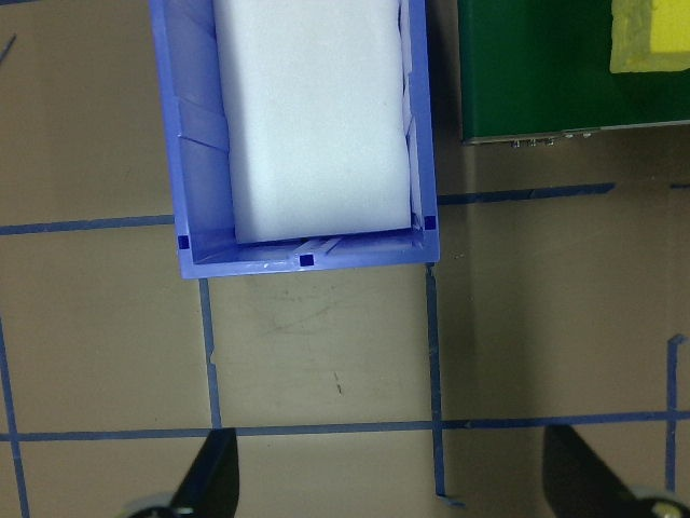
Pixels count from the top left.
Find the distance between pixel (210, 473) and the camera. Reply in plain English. The camera is 118 millimeters from pixel (210, 473).
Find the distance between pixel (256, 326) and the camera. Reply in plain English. The camera is 633 millimeters from pixel (256, 326).
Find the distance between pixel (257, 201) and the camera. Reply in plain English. The camera is 557 millimeters from pixel (257, 201).
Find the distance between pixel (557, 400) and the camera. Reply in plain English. The camera is 605 millimeters from pixel (557, 400).
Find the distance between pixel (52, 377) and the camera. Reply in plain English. The camera is 674 millimeters from pixel (52, 377).
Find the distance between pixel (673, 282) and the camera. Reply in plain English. The camera is 574 millimeters from pixel (673, 282).
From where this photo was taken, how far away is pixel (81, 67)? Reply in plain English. Roughly 622 millimeters.
